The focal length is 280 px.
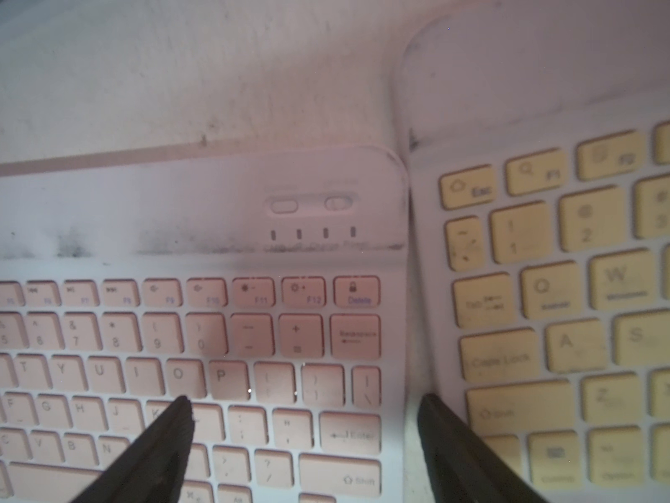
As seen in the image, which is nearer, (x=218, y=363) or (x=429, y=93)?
(x=429, y=93)

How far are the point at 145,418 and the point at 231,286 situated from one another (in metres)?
0.070

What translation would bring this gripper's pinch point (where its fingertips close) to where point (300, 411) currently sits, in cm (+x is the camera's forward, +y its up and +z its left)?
(1.1, -0.6, 0.4)

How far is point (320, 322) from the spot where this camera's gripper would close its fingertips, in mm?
28

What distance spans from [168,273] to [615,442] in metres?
0.158

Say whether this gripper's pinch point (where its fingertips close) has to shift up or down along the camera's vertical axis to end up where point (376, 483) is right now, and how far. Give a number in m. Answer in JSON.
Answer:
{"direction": "down", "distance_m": 0.032}

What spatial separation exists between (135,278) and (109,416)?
0.062 metres

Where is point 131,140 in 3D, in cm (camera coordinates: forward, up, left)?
(9.0, 3.6, 7.1)

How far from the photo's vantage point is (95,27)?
84 millimetres

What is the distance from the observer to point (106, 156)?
0.092 metres

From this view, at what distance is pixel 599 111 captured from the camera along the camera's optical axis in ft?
0.271

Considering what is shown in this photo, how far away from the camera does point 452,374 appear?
99mm

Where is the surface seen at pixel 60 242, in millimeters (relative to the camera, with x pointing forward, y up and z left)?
(98, 3, 106)

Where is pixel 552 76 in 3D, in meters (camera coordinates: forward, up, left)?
(0.082, 0.044, -0.057)

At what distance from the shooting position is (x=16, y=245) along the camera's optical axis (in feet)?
0.324

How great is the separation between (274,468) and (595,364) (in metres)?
0.116

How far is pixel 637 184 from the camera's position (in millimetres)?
86

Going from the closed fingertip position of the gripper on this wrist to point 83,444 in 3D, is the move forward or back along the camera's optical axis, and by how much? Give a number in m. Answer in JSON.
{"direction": "forward", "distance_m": 0.020}

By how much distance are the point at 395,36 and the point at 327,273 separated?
0.225 ft

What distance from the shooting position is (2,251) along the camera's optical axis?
100 millimetres

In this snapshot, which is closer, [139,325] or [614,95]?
[614,95]

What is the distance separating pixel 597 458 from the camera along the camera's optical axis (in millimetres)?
102

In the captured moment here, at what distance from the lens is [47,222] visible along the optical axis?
97mm

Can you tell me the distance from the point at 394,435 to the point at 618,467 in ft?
0.230
